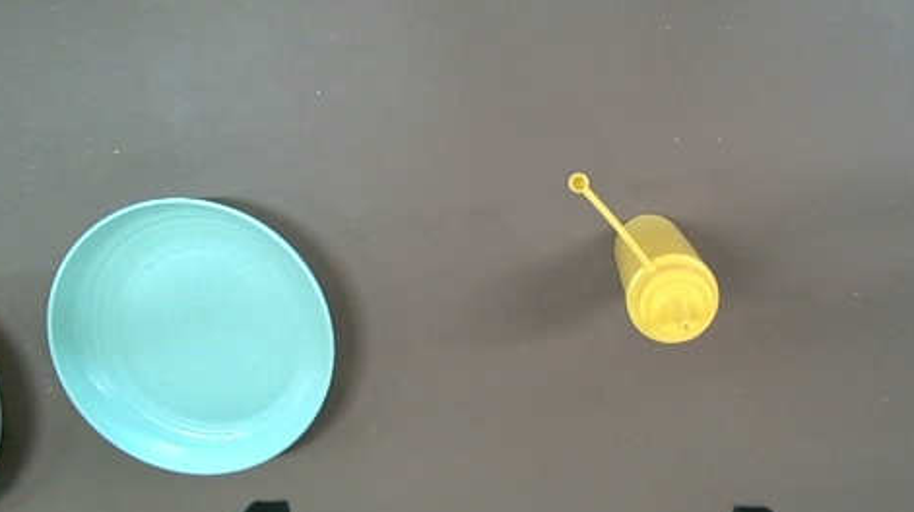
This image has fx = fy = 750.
[request] I'd like to know the width of the mint green plate. Round it. Answer in a sentence.
[reply] My estimate is 20 centimeters.
[request] What's the as-the-crow-flies distance from the mint green plate seen at (189, 324) to the yellow squeeze bottle seen at (668, 284)? Round it. Tell me briefly.
[reply] Around 36 centimeters, point to point.
[request] Tell me the distance from the viewpoint to the mint green plate. Round it. Answer in a sentence.
[reply] It's roughly 53 centimeters from the lens.
